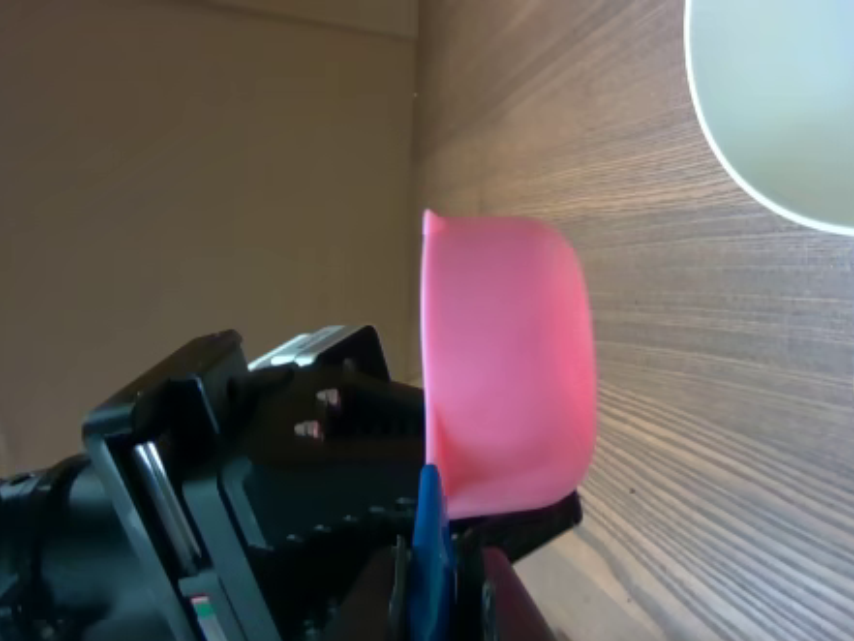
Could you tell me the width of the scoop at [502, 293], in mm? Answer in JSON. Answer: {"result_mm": 35}
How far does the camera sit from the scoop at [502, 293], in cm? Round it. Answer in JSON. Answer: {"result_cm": 13}
